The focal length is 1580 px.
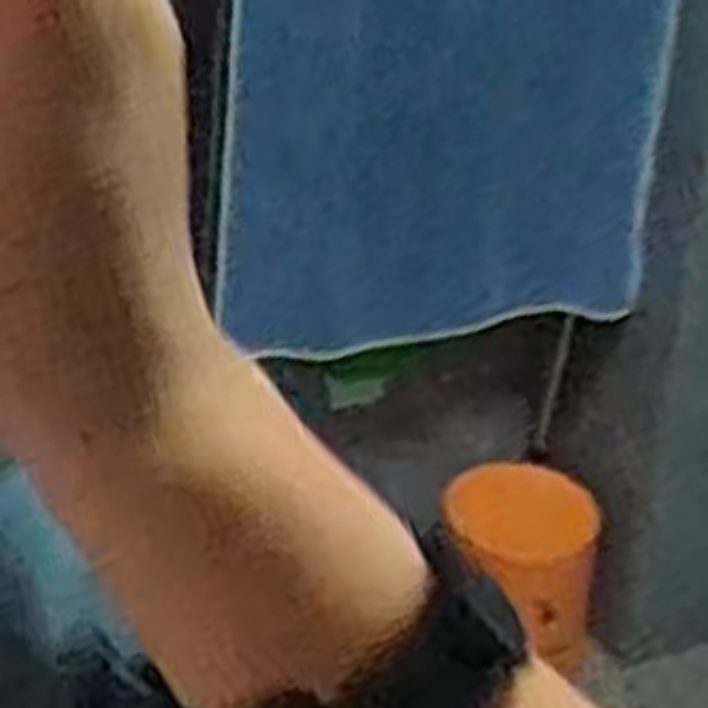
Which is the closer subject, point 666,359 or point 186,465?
point 186,465

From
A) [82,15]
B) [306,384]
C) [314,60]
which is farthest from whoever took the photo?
[306,384]

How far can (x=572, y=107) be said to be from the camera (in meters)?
1.947

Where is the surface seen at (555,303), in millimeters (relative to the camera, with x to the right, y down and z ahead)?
(266, -67, 2097)

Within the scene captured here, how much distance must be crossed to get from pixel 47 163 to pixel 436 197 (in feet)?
5.703

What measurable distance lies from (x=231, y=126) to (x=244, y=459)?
1472 millimetres

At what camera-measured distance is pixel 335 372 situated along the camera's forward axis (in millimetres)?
2002

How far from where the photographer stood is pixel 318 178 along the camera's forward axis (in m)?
1.830

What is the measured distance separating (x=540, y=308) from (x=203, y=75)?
0.587 meters

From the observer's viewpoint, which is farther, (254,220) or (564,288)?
(564,288)

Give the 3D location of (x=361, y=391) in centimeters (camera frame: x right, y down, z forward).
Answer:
(0.9, 4.7, 204.9)

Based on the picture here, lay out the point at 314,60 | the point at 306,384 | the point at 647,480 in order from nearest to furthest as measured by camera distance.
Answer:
1. the point at 314,60
2. the point at 306,384
3. the point at 647,480

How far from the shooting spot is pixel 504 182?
2.000m

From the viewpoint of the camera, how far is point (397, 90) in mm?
1863

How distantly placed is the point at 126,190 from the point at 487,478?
187.3cm

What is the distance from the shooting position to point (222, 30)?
169.2 centimetres

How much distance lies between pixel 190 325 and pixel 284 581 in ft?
0.159

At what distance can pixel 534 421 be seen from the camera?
2201 mm

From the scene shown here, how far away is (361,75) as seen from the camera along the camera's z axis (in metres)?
1.816

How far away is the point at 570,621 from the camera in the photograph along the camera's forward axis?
214.2 centimetres

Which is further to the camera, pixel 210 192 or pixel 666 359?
pixel 666 359

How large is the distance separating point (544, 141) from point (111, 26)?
1.750 meters

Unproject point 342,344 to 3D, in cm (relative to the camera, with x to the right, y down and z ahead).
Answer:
(-1.5, -1.3, 205.2)
